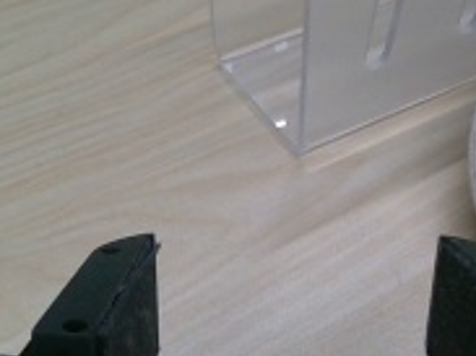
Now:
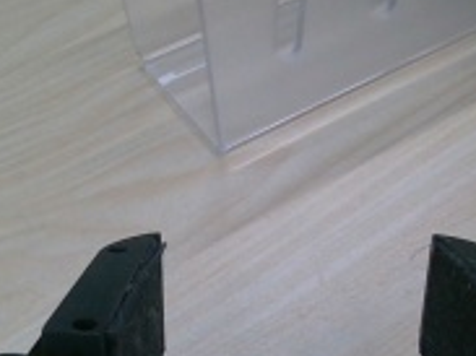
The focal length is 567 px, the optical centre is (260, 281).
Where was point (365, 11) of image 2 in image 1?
[452, 23]
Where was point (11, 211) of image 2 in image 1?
[94, 197]
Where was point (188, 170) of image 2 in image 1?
[267, 167]
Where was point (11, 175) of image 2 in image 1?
[93, 162]
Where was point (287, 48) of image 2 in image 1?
[377, 50]
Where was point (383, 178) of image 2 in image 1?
[459, 186]
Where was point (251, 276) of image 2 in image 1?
[330, 273]
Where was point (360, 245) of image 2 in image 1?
hidden
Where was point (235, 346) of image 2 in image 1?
[317, 340]
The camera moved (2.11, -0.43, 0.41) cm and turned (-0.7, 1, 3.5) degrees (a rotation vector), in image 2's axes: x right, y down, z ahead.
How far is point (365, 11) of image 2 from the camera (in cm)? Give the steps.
Match in image 1: (452, 23)
Lens distortion: small
Corrected for the turn = (452, 23) rotated by (0.7, -1, -3.5) degrees = (426, 5)
Disparity in x = 426 - 365 = 61 px
Pixels from centre = 426 - 260 = 166 px
Depth = (focal length · move right - pixels from centre · move ahead) / disparity = (567 · 2.11 - 166 · 0.41) / 61 = (1196.37 - 68.06) / 61 = 1128.31 / 61 = 18.5 cm
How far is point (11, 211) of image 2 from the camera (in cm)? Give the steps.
Match in image 1: (94, 197)
Lens distortion: small
Corrected for the turn = (94, 197) rotated by (0.7, -1, -3.5) degrees = (78, 200)
Disparity in x = 78 - 11 = 67 px
Pixels from centre = 78 - 260 = -182 px
Depth = (focal length · move right - pixels from centre · move ahead) / disparity = (567 · 2.11 - (-182) · 0.41) / 67 = (1196.37 - (-74.62)) / 67 = 1270.99 / 67 = 19.0 cm
